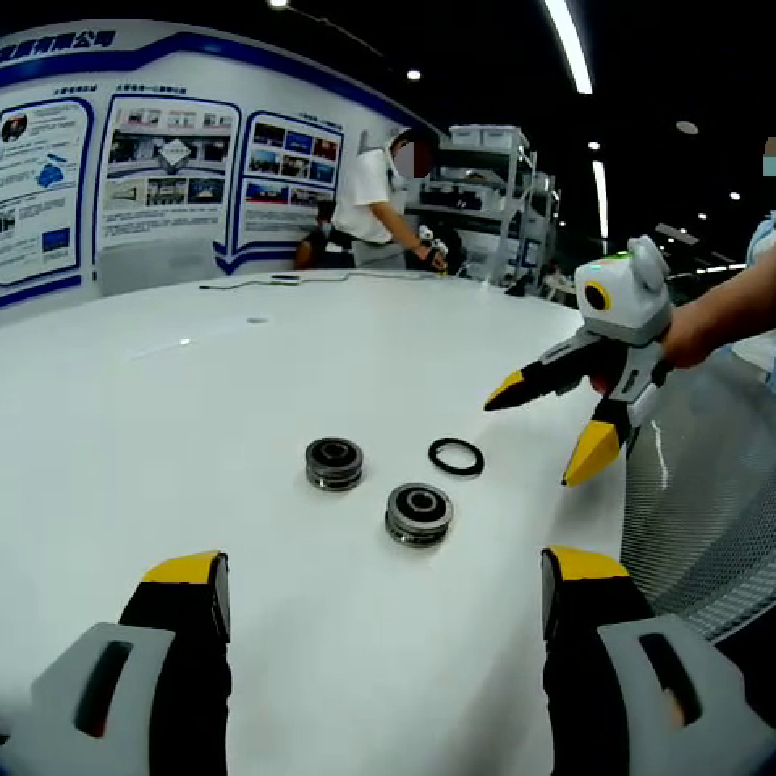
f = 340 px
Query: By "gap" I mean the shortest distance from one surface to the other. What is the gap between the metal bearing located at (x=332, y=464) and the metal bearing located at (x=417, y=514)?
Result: 3.3 cm
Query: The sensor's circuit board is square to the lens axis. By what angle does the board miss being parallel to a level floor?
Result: 65 deg
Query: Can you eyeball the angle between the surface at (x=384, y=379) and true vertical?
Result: 90 deg
